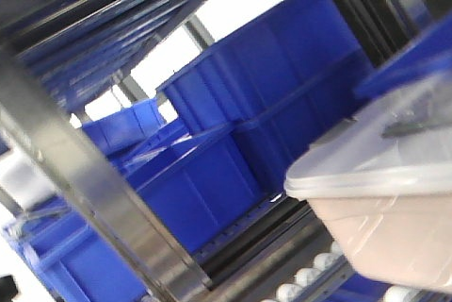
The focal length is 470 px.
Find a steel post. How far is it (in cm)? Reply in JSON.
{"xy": [83, 180], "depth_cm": 59.3}
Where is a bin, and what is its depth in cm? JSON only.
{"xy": [402, 217], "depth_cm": 38.3}
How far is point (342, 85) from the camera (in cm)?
84.7
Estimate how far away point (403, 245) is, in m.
0.41
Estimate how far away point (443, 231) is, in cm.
35.9
